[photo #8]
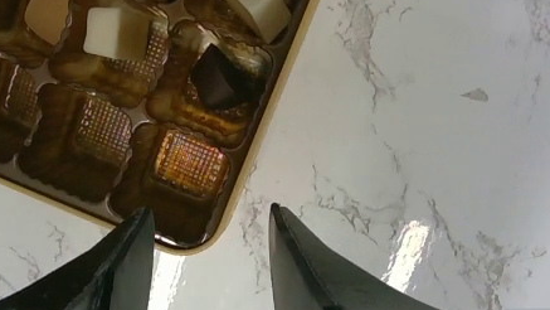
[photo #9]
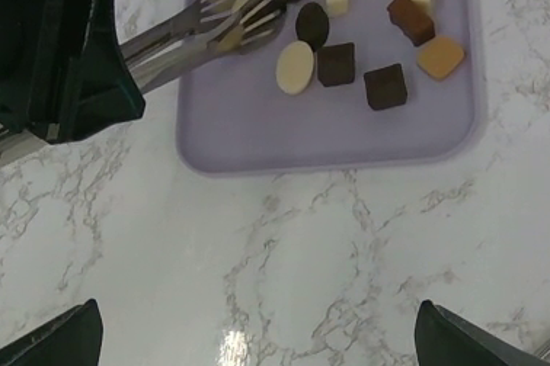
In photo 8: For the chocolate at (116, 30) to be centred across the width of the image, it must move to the right.
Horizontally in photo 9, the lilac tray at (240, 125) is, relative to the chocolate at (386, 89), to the left.
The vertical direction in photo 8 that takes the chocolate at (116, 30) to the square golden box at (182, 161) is down.
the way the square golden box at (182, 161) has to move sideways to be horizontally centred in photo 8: right.
